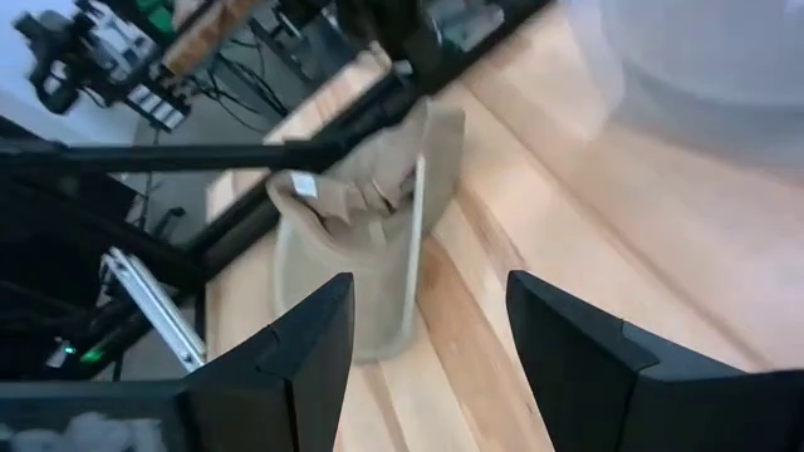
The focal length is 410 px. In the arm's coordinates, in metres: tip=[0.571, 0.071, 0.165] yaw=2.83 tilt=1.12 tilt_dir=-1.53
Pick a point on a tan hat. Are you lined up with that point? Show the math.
Tan hat: pixel (361, 212)
Spot straight below the gripper: (599, 412)
Offset right in the image ≈ -0.151 m
Offset up in the image ≈ 0.184 m
Image right, in the arm's axes = (cos(yaw), sin(yaw)) = (cos(2.83), sin(2.83)) = (-0.952, 0.307)
Image up, in the arm's axes = (-sin(yaw), cos(yaw)) = (-0.307, -0.952)
Move = offset right * image right + offset up * image up = -0.151 * (-0.952, 0.307) + 0.184 * (-0.307, -0.952) = (0.087, -0.222) m
Target = tip + move = (0.571, 0.071) + (0.087, -0.222) = (0.658, -0.151) m
Distance to move = sqrt(0.087^2 + (-0.222)^2) = 0.238 m
Lined up (within 0.02 m)? 0.238 >= 0.02, so no
